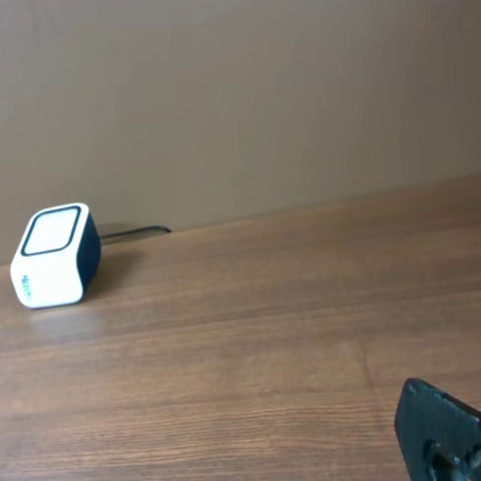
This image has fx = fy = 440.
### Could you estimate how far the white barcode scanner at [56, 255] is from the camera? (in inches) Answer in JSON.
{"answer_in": 20.2}

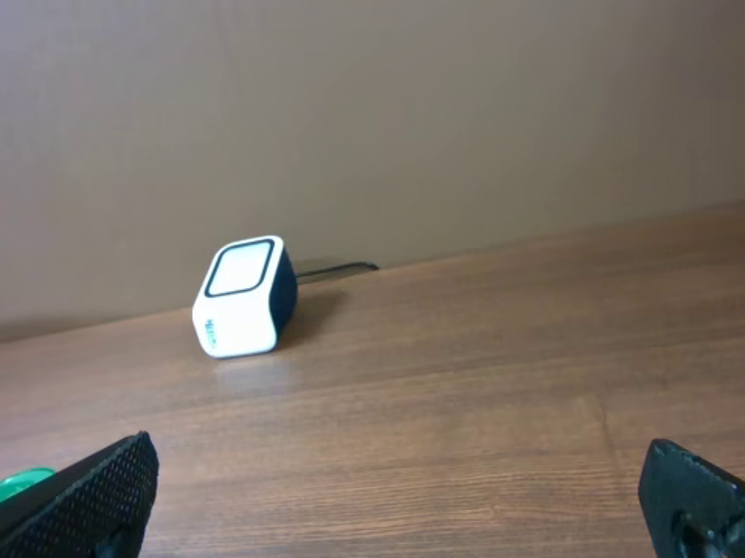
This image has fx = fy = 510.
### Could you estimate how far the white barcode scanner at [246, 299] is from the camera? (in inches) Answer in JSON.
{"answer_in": 20.1}

